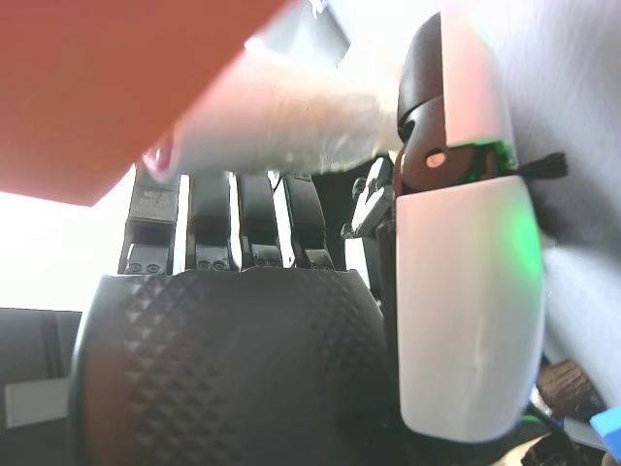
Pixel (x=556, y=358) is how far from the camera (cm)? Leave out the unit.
40.6
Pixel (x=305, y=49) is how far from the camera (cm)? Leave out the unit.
44.3
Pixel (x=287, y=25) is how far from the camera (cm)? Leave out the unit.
42.6
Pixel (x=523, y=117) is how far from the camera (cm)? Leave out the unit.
12.7
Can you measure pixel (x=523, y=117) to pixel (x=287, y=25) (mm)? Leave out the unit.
417
